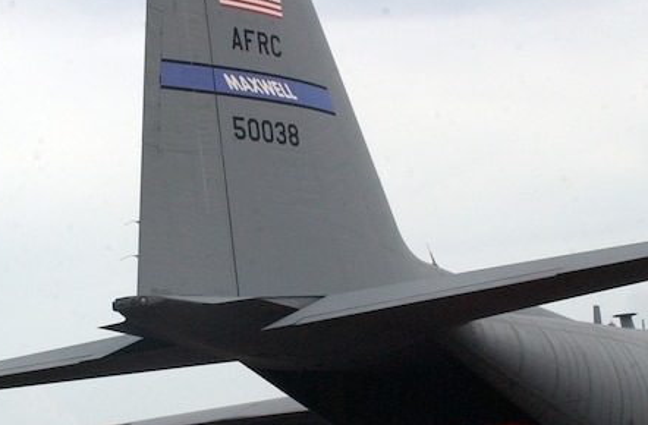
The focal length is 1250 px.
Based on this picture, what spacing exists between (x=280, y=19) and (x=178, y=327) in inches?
162

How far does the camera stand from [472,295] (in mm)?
11165

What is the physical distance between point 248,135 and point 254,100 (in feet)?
1.53

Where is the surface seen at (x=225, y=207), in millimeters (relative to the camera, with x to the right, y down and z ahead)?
(-982, -51, 12395)

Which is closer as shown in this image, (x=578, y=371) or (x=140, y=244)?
(x=140, y=244)

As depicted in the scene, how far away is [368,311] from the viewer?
11.4 metres

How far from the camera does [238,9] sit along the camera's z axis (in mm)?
13426

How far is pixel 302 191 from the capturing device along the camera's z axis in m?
13.4

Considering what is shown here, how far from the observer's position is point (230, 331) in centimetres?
1218

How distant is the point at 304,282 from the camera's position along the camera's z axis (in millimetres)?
12911

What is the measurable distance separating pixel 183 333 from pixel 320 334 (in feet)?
4.42

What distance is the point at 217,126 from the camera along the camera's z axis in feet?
41.7

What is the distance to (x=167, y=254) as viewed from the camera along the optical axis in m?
11.6

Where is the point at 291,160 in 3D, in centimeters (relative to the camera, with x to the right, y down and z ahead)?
(-35, -56, 1342)

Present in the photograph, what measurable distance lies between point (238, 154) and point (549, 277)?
3611mm

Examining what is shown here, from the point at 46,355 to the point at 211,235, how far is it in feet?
8.56

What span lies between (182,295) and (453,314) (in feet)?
8.45

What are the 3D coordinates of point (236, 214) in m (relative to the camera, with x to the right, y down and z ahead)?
(-0.87, 0.02, 12.50)

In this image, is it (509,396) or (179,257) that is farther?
(509,396)

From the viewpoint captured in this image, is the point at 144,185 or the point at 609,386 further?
the point at 609,386

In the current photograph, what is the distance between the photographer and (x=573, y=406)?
15.2 meters
